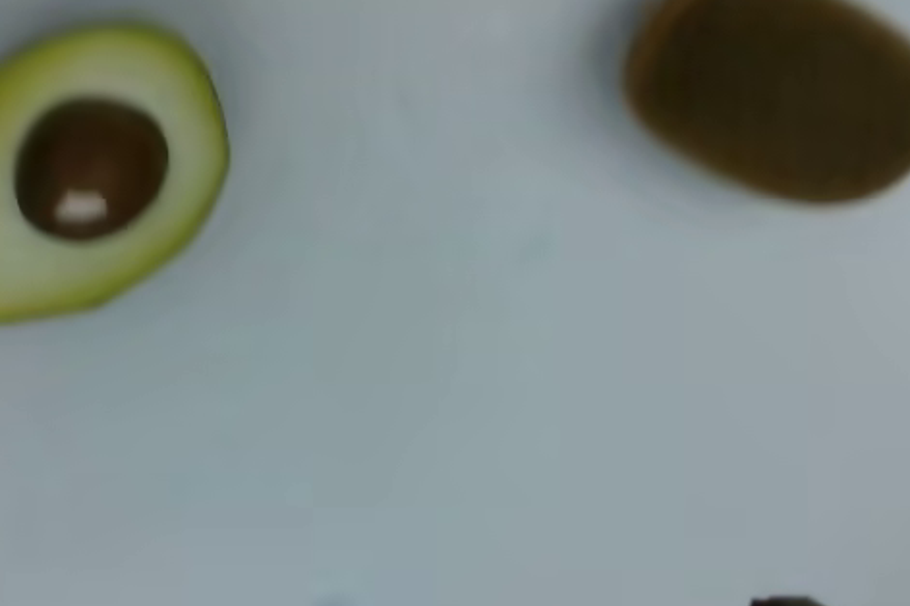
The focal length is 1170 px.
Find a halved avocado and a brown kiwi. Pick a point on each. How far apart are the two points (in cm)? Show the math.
Halved avocado: at (76, 170), depth ≈ 27.4 cm
Brown kiwi: at (777, 80), depth ≈ 29.8 cm
Offset across the image ≈ 17.4 cm
Depth offset = 29.8 - 27.4 = 2.4 cm
Total distance = √(offset across the image² + depth offset²) = √(17.4² + 2.4²) = 17.6 cm
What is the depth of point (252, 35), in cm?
31.7
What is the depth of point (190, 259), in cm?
32.7
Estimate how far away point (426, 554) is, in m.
0.35
